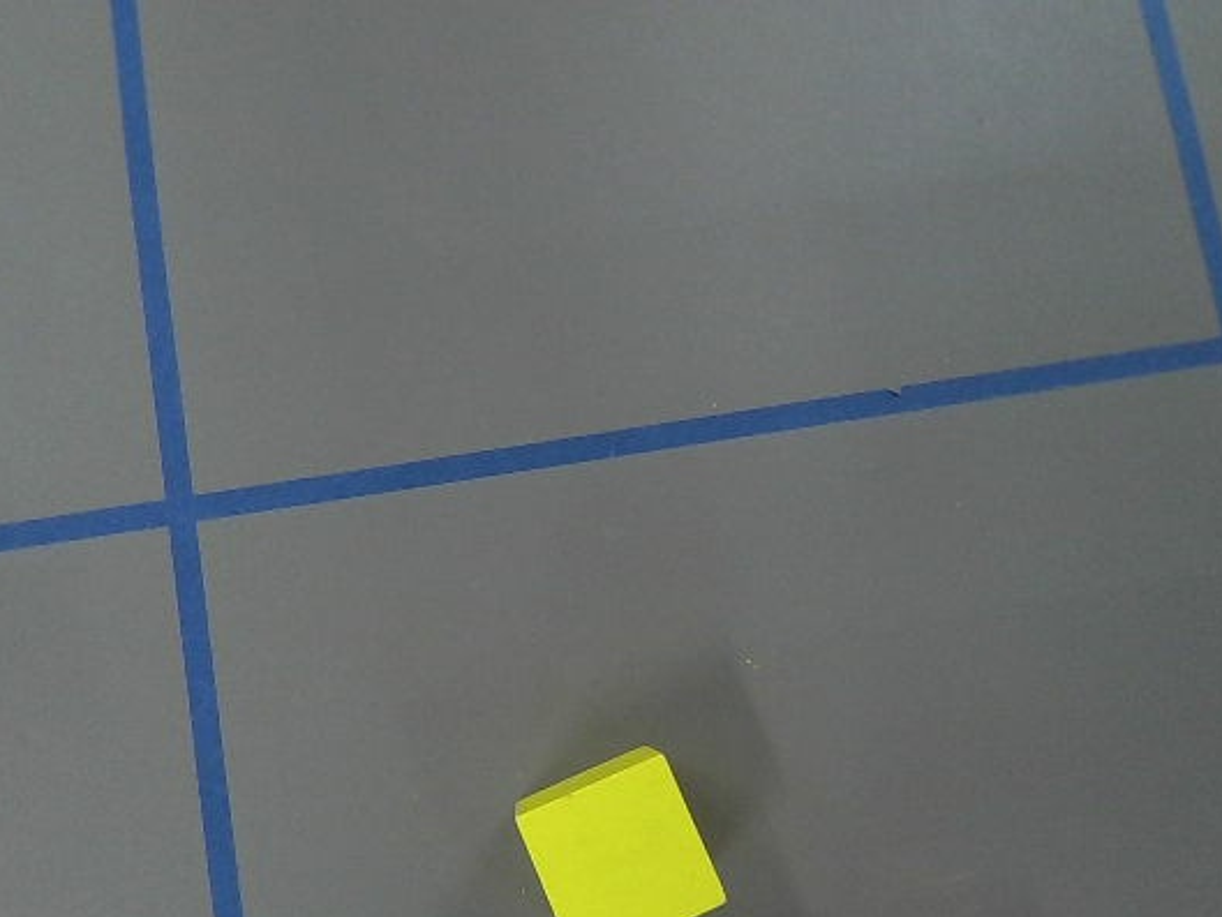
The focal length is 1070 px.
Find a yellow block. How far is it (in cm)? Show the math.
Position in the image: (620, 860)
Endpoints: (543, 886), (692, 821)
Size in the image = sqrt((692 - 543)**2 + (886 - 821)**2) = 163 px
Real size ~ 5.0 cm
Distance from the camera = focal length * real size / size in the image = 1070 * 5.0 / 163 = 32.8 cm
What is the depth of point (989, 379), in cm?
39.8
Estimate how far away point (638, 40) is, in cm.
41.3
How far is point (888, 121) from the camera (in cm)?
41.0
